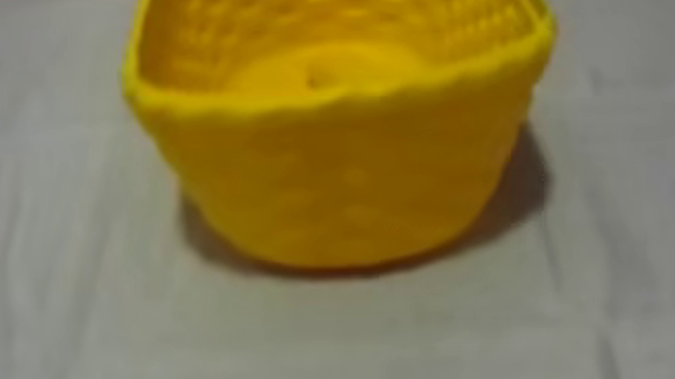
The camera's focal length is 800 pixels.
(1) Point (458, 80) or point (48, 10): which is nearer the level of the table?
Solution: point (48, 10)
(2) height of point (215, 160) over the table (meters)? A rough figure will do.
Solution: 0.08
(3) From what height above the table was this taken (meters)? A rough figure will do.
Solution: 0.27
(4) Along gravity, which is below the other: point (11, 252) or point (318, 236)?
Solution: point (11, 252)
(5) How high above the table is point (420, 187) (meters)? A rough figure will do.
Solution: 0.05
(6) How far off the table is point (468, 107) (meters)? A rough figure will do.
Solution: 0.09
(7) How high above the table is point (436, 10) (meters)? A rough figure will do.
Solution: 0.04
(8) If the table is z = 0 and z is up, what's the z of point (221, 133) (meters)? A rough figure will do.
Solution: 0.09
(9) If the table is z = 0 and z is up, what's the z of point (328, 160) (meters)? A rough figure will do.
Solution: 0.08
